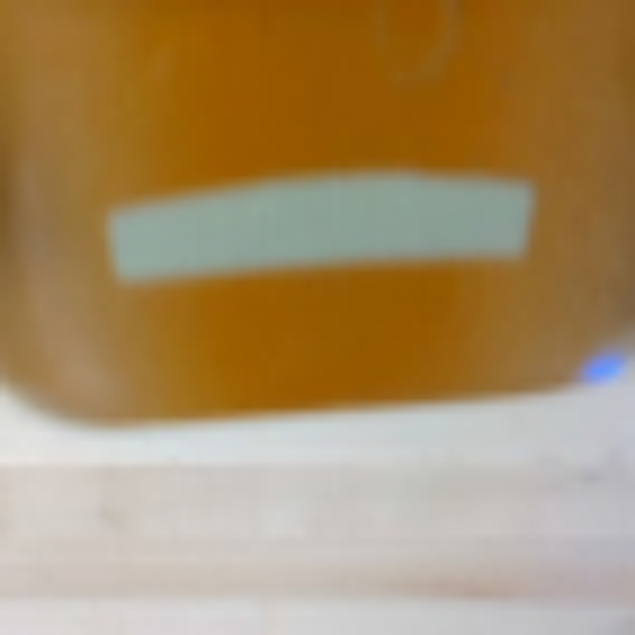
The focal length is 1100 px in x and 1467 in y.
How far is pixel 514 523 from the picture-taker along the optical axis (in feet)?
1.485

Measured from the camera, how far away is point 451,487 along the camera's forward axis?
44.0cm

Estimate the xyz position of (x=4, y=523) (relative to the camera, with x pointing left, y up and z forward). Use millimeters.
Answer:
(128, -63, 451)

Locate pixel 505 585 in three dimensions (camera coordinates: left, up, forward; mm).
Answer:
(-79, -85, 476)

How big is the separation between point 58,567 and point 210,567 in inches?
2.53

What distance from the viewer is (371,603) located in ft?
1.588

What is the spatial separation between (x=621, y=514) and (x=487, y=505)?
53mm

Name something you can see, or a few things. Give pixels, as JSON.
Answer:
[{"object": "toast", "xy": [308, 67]}]

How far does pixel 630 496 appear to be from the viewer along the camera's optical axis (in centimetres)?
44.3

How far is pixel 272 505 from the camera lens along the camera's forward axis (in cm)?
44.7

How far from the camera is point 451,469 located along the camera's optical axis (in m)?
0.434

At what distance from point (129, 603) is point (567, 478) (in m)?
0.192

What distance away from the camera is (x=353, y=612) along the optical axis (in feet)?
1.599

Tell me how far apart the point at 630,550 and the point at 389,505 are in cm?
10.1

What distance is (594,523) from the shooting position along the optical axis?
452 mm
